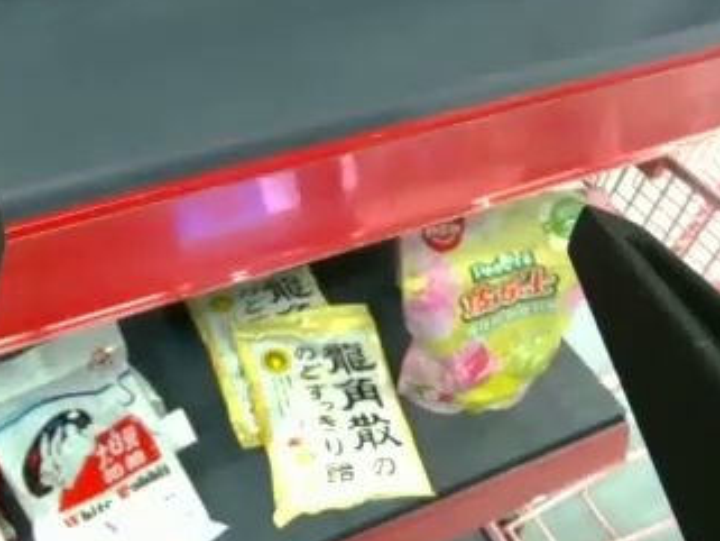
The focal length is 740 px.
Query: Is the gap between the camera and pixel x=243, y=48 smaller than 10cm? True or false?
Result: False.
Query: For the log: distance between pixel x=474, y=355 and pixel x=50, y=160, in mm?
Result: Around 457mm, point to point.
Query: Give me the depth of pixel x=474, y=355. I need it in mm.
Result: Roughly 628mm.
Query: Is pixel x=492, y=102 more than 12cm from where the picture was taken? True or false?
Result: True.
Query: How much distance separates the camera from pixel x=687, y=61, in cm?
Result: Its depth is about 31.9cm.
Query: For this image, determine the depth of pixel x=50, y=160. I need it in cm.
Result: Roughly 22.7cm.
